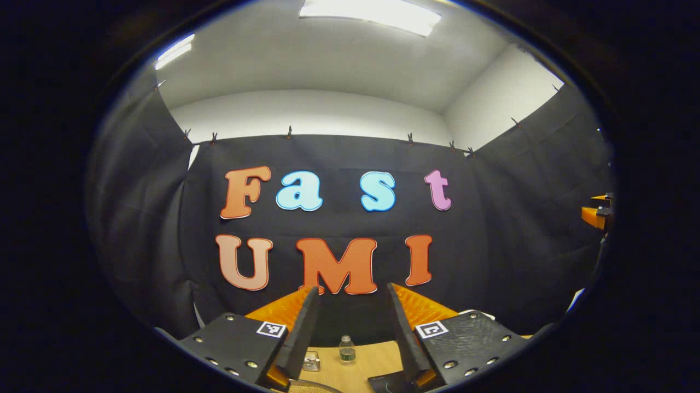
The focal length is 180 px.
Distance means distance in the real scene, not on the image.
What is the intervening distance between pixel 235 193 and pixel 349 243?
62.1cm

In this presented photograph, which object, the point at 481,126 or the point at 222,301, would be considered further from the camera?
the point at 481,126

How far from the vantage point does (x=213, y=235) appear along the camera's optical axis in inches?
26.45

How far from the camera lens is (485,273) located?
75.7 centimetres

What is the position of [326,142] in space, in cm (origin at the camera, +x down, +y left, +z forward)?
(-36.8, 13.4, 94.8)

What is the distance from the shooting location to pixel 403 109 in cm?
216.6

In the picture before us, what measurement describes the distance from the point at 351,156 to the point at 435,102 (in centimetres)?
231.1

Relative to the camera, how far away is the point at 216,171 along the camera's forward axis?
763mm

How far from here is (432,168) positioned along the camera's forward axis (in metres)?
0.969

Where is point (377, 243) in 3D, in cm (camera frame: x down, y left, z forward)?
(23.5, -12.7, 77.9)

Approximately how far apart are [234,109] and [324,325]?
2.674 m

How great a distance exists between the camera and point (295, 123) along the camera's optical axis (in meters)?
1.756

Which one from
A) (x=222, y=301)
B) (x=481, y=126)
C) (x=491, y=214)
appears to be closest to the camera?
(x=222, y=301)

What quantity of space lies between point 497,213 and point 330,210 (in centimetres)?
106.6

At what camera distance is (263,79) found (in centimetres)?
164.5

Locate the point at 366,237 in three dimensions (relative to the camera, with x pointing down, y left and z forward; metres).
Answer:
(0.197, -0.078, 0.778)

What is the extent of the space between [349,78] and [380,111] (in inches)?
27.47

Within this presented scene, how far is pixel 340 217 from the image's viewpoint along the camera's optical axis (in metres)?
0.794

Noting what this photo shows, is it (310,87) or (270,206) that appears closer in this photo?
(270,206)

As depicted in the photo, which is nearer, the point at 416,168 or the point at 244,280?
the point at 244,280

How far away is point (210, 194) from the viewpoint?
721 mm

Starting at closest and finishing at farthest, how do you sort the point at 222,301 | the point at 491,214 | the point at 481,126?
the point at 222,301
the point at 491,214
the point at 481,126

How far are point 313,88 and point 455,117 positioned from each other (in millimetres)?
2268
